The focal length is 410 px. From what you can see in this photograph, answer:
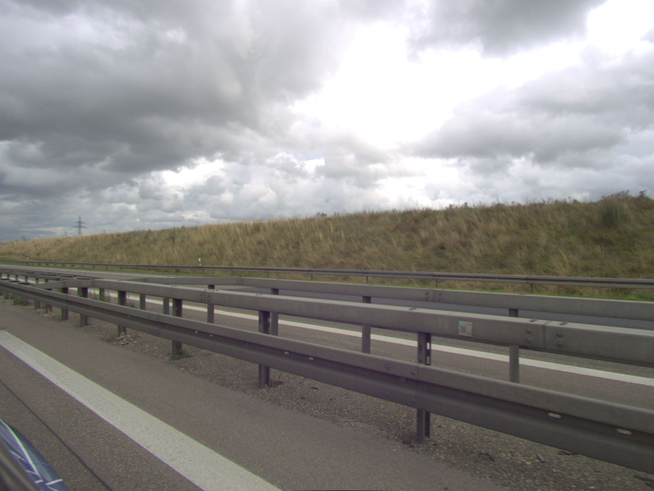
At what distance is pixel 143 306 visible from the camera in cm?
1267

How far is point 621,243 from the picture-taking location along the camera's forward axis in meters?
22.1

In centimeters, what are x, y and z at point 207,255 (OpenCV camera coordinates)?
(-1355, 106, 4717)

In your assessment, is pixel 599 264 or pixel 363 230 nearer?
pixel 599 264

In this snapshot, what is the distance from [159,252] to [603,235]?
168 ft

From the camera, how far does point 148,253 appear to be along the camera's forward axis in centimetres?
5873

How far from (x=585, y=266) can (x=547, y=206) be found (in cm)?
739

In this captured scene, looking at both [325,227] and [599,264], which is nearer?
[599,264]

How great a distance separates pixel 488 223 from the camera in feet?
95.3

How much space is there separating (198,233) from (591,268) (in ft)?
154

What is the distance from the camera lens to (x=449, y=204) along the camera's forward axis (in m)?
33.5

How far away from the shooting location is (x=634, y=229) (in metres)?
22.4

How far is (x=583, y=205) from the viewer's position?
26.4 meters

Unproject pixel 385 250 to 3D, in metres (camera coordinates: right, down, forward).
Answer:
(4.59, 0.39, 31.67)

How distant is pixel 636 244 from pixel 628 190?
6.21 m

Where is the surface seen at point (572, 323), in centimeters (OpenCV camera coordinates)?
(148, 45, 240)

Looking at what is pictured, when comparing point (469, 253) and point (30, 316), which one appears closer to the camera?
point (30, 316)

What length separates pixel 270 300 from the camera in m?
13.8

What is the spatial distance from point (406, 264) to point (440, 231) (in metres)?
4.34

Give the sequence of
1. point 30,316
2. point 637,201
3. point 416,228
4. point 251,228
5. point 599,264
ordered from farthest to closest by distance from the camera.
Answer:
1. point 251,228
2. point 416,228
3. point 637,201
4. point 599,264
5. point 30,316

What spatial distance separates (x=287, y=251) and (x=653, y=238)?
26.4m

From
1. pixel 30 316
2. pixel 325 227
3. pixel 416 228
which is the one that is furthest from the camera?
pixel 325 227

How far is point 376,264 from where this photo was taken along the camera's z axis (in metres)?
30.0
